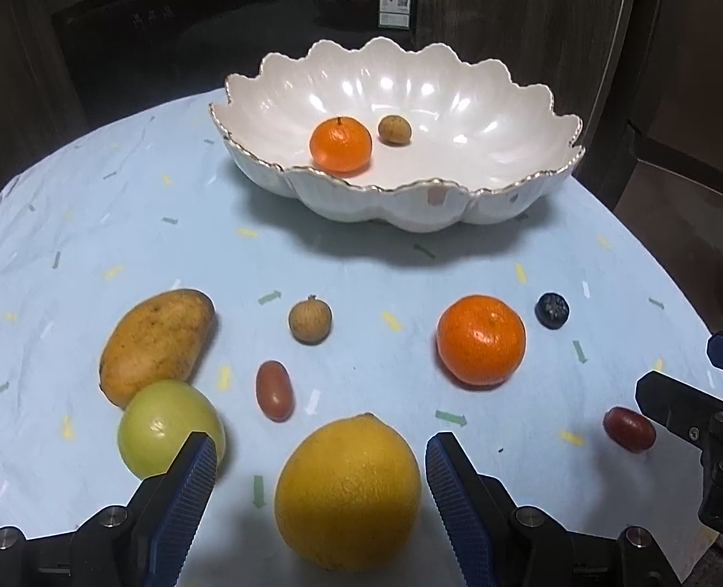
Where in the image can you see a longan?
(394, 130)

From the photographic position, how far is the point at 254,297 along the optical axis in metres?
0.229

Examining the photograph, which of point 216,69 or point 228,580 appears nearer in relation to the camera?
point 228,580

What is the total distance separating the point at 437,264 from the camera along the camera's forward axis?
24.9 centimetres

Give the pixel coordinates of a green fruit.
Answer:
(161, 435)

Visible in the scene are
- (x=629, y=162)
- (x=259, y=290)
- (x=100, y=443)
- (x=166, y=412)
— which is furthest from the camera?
(x=629, y=162)

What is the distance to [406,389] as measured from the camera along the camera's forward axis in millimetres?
194

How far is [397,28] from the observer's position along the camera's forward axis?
1.595ft

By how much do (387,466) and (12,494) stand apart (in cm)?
20.3

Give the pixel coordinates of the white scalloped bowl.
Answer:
[514, 182]

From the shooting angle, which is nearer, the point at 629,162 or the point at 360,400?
the point at 360,400

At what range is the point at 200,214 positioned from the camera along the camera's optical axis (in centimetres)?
27.5

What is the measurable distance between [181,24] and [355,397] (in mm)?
604

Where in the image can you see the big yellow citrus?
(349, 493)

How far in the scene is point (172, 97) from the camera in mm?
567

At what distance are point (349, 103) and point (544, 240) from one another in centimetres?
22.4

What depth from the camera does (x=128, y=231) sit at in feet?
0.864

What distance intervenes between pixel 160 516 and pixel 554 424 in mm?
185

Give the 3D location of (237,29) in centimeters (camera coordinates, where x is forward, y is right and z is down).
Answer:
(48.3, -17.1, -40.4)

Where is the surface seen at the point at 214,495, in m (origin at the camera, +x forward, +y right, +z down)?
(0.153, -0.065, 0.090)

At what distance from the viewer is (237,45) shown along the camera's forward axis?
0.503 meters
